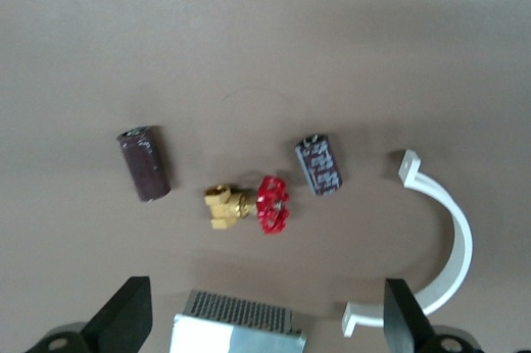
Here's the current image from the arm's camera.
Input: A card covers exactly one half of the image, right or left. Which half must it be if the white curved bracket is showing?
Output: left
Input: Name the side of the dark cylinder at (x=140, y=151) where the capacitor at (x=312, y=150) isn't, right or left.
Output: left
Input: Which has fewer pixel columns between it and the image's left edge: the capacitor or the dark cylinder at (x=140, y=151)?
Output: the dark cylinder
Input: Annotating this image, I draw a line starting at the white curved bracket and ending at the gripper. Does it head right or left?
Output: left
